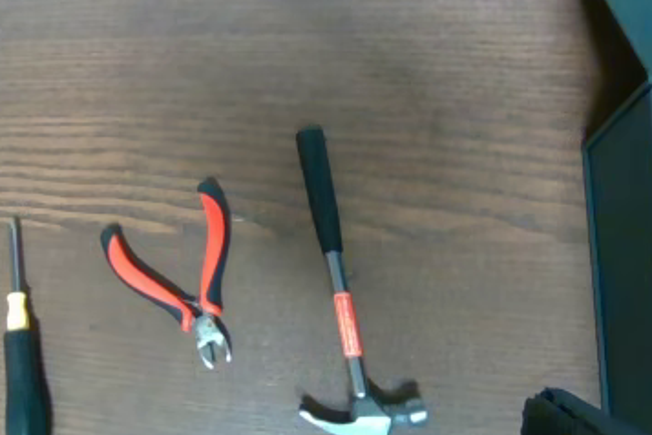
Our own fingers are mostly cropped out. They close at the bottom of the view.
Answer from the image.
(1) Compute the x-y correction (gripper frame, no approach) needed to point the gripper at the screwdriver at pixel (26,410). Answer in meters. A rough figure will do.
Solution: left 0.12, down 0.18
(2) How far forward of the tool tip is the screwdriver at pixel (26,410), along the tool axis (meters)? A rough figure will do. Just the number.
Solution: 0.18
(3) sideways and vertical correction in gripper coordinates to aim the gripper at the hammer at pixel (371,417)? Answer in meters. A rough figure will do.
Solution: right 0.07, down 0.16
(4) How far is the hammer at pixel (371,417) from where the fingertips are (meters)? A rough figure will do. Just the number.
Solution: 0.24
